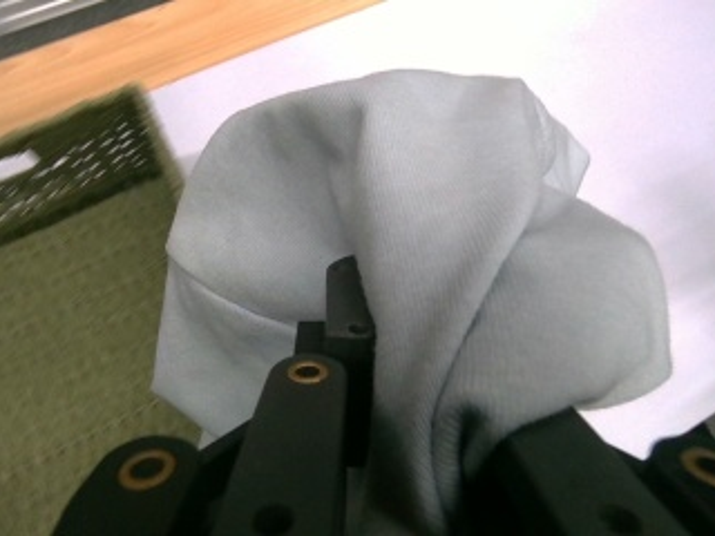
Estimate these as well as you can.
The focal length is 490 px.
Can you estimate how far the spot at pixel x=284, y=438 is from the cloth at x=414, y=257?

3.5 centimeters

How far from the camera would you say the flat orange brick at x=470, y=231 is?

not in this picture

